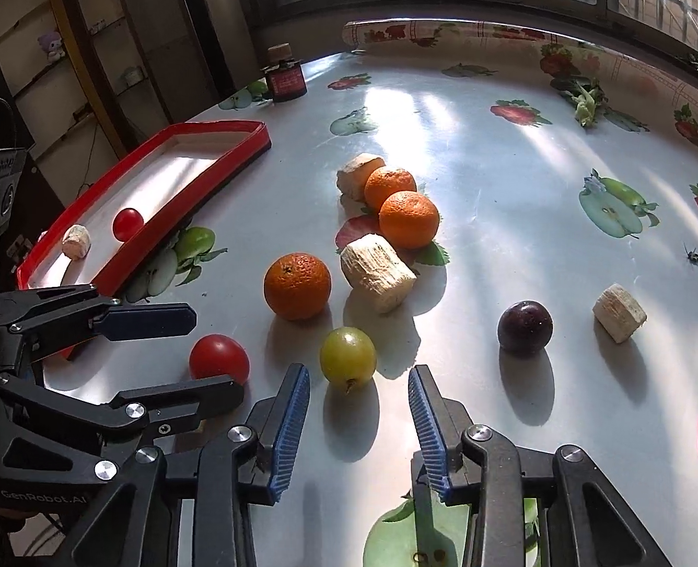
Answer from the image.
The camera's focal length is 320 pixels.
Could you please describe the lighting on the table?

Bright, with glare and shadows

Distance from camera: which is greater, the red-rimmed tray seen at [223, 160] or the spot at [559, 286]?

the red-rimmed tray seen at [223, 160]

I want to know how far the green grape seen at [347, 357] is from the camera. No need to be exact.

13 cm

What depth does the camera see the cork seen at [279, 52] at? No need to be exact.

37 cm

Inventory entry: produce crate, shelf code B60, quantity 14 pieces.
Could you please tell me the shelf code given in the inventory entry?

B60

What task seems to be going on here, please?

Picking up and sorting food items

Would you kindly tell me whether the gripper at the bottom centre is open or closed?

Open

